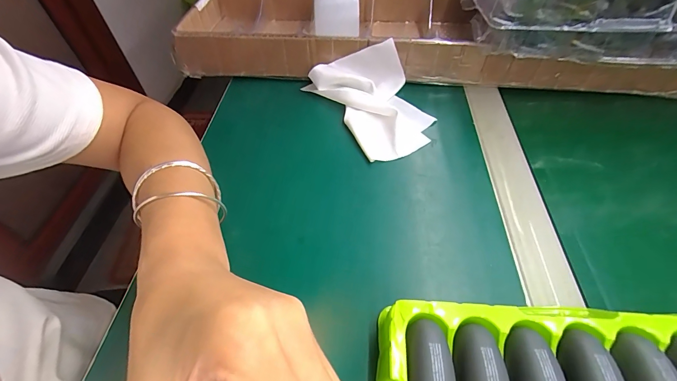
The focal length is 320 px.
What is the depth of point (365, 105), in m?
0.33
